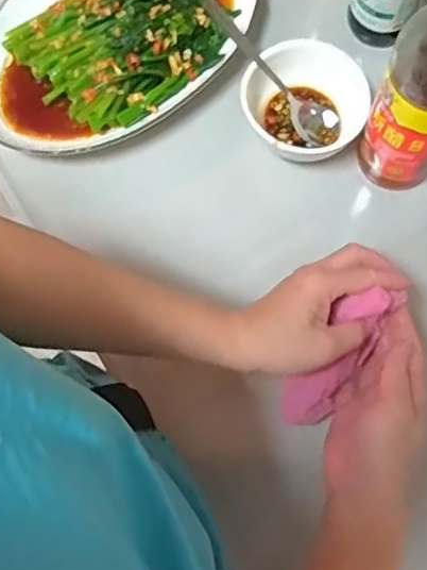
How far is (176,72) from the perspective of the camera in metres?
0.56

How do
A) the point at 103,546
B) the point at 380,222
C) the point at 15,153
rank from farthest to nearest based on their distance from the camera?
the point at 380,222
the point at 15,153
the point at 103,546

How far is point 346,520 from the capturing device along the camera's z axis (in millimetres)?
371

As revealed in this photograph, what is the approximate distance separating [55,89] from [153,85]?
91 mm

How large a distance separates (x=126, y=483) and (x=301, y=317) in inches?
6.43

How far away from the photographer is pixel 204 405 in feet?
1.68

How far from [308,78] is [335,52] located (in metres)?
0.03

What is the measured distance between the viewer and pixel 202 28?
0.57 metres

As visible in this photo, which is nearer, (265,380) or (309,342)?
(309,342)

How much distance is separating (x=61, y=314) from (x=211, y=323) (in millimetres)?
95

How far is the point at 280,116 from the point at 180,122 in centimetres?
9.5

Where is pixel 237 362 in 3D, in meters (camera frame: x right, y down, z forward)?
(0.017, 0.051, 0.399)

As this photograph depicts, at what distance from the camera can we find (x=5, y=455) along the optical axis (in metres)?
0.22

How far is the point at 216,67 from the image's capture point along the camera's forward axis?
557mm

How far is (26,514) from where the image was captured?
0.730 feet

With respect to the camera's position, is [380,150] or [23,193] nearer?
[380,150]

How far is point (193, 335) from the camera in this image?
393 mm

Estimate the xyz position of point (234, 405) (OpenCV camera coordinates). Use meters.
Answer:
(0.018, 0.102, 0.510)

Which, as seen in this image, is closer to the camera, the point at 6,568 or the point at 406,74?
the point at 6,568

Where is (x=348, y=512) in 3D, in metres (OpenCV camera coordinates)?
(0.085, 0.142, 0.373)

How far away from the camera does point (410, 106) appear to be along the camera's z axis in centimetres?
42.4

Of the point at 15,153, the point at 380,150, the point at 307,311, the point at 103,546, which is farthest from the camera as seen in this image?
the point at 15,153

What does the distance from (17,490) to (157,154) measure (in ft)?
1.29
